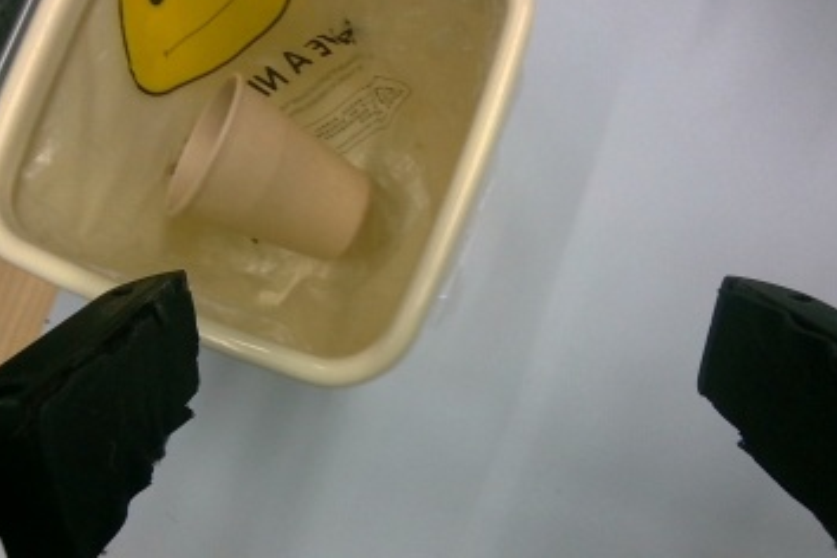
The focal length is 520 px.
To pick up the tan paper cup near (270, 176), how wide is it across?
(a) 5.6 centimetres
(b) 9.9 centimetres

a

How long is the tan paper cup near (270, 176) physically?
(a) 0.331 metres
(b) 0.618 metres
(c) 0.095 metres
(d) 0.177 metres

c

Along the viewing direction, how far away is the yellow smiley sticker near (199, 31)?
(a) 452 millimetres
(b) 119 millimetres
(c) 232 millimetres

c

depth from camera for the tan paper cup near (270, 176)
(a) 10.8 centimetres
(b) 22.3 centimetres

b

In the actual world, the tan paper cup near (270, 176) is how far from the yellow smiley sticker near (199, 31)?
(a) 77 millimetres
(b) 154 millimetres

a

